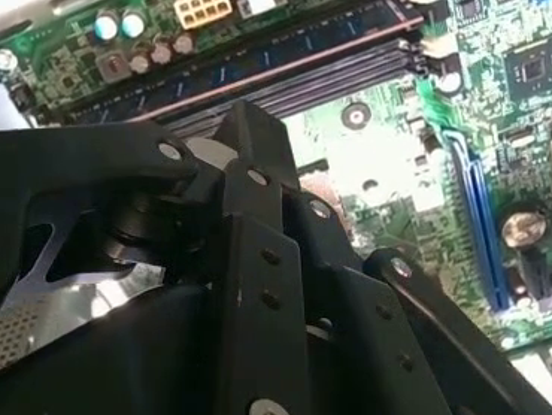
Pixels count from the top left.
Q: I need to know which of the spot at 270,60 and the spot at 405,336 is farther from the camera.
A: The spot at 270,60 is further away.
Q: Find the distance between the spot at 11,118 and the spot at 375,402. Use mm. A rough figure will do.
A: About 210mm, straight-line.
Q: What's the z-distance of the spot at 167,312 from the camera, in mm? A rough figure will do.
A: The spot at 167,312 sits about 82mm away.
